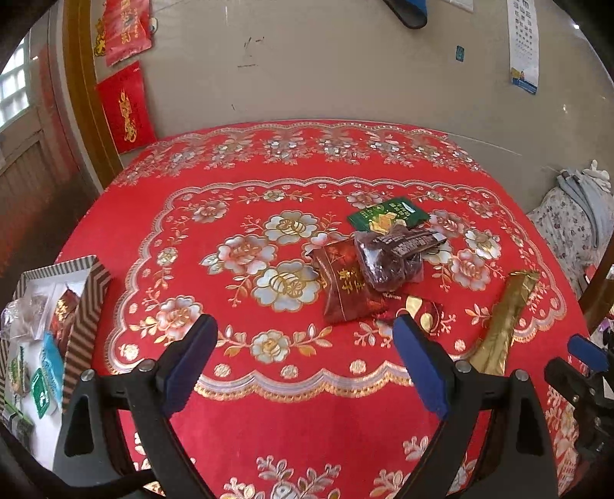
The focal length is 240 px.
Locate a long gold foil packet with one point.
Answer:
(503, 319)

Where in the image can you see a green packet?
(388, 213)

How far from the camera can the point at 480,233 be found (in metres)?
0.259

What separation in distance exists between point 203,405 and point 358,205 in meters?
0.271

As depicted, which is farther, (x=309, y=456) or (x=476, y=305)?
(x=476, y=305)

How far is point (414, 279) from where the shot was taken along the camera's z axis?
0.207m

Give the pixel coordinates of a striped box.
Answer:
[86,299]

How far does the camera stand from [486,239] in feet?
0.817

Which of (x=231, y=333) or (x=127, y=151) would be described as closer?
(x=231, y=333)

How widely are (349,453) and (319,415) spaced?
3.8cm

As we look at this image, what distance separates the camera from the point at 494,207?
29.9cm

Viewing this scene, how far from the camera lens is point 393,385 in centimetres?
14.9

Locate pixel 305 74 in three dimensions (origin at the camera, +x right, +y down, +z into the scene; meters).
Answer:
(0.003, -0.429, 0.446)

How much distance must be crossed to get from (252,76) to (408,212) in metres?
0.484

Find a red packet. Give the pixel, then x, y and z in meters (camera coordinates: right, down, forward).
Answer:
[345, 292], at (0.034, 0.031, 0.186)

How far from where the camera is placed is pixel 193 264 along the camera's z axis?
0.739 ft

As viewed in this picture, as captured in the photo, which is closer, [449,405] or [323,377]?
[449,405]

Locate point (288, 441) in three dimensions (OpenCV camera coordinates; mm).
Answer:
(-11, 129, 124)

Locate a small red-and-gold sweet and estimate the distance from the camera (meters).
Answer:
(422,311), 0.177 meters

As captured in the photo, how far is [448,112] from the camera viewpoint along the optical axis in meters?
0.499

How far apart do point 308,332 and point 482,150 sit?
0.820 meters

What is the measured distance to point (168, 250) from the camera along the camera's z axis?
0.780 ft
